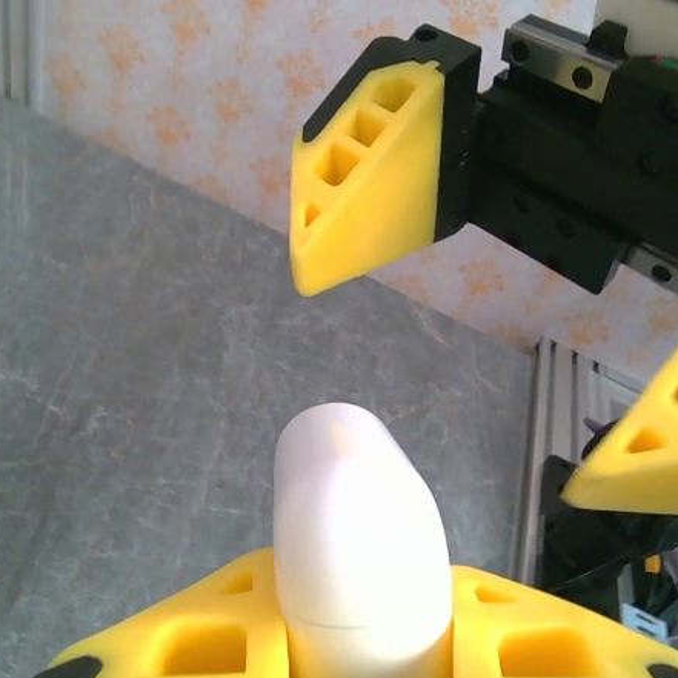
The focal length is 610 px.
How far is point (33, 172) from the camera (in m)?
0.623
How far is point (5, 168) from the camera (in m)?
0.612
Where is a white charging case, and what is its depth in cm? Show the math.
Position in the image: (348, 523)
Edges: (275, 570), (449, 570)
Size in pixels = 449 − 275 = 174 px
Actual size ≈ 2.0 cm
Distance from the camera = focal length × actual size / size in pixels = 610 × 2.0 / 174 = 7.0 cm
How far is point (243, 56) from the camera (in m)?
0.665
